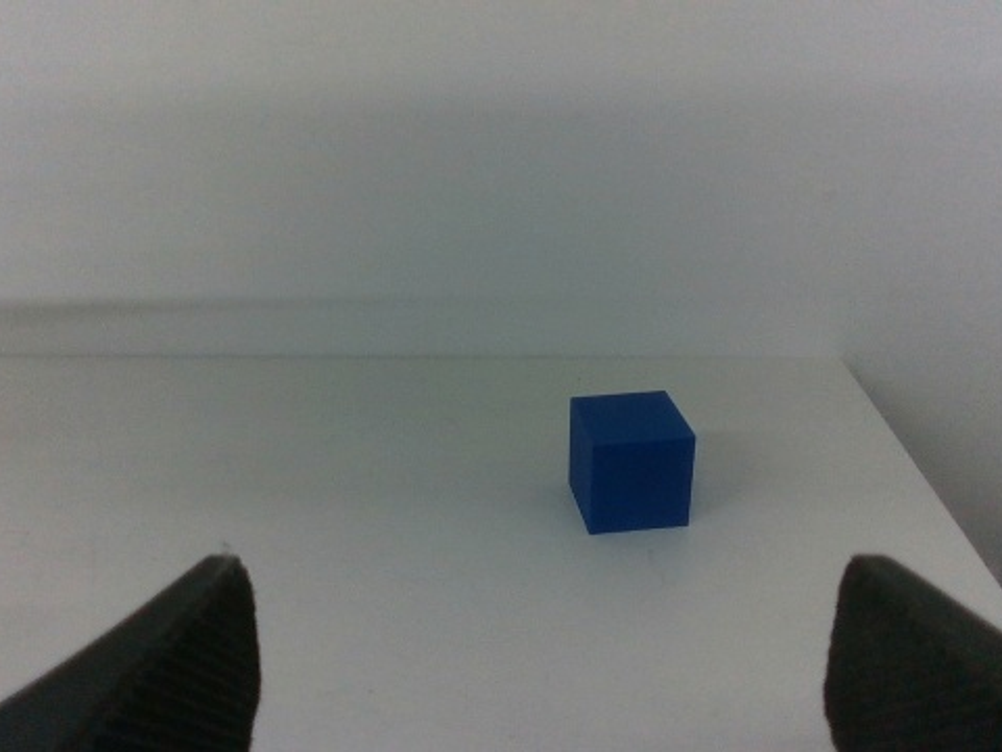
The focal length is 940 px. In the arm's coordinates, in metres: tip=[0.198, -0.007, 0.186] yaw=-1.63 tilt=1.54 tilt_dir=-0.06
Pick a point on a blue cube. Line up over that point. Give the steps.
Blue cube: at (631, 437)
Going straight down, the gripper lands: below the picture
Error right in the picture ≈ 0.055 m
Error up in the picture ≈ 0.300 m
Picture right, in the arm's axes = (cos(yaw), sin(yaw)) = (cos(-1.63), sin(-1.63)) = (-0.059, -0.998)
Picture up, in the arm's axes = (-sin(yaw), cos(yaw)) = (0.998, -0.059)
Move = error right * picture right + error up * picture up = 0.055 * (-0.059, -0.998) + 0.300 * (0.998, -0.059) = (0.296, -0.073) m
Target = tip + move = (0.198, -0.007) + (0.296, -0.073) = (0.494, -0.080) m
Length of the move = sqrt(0.296^2 + (-0.073)^2) = 0.305 m
Lined up before the move (within 0.02 m)? 0.305 >= 0.02, so no
